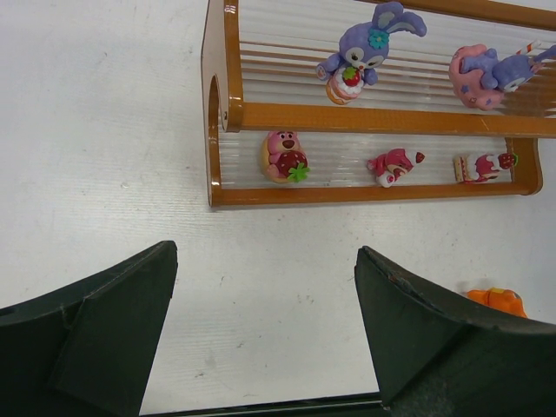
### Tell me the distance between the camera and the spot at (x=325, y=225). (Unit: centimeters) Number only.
43.5

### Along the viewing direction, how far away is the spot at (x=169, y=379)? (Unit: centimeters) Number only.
36.2

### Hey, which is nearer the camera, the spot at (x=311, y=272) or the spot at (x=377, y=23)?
spot at (x=377, y=23)

